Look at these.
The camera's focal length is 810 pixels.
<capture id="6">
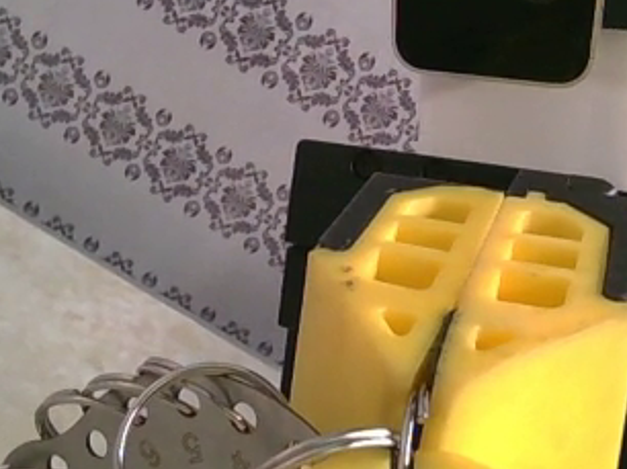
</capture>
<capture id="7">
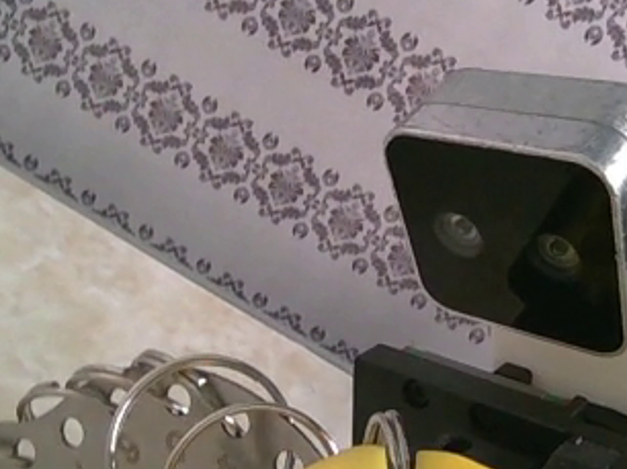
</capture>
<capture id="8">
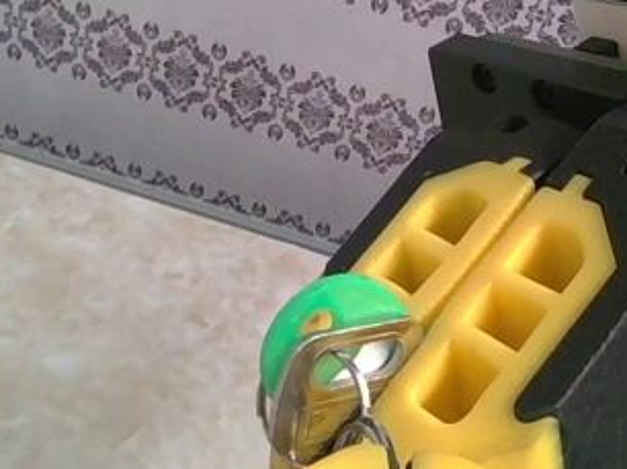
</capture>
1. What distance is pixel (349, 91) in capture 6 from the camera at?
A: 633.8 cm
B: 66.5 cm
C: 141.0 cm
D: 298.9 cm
B
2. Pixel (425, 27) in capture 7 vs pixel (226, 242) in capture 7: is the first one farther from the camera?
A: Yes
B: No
B
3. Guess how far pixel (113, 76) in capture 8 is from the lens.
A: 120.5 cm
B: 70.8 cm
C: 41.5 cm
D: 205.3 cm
B
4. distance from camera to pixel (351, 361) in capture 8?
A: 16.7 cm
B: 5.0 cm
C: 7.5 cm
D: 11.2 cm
D
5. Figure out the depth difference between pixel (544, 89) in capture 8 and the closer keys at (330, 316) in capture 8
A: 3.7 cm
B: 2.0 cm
A
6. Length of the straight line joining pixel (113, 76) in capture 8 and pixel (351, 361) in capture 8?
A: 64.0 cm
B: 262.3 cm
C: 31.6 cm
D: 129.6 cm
A
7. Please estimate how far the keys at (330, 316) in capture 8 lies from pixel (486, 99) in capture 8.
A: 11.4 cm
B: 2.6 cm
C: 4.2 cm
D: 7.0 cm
D
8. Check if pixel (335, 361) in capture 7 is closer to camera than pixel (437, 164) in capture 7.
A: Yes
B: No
B
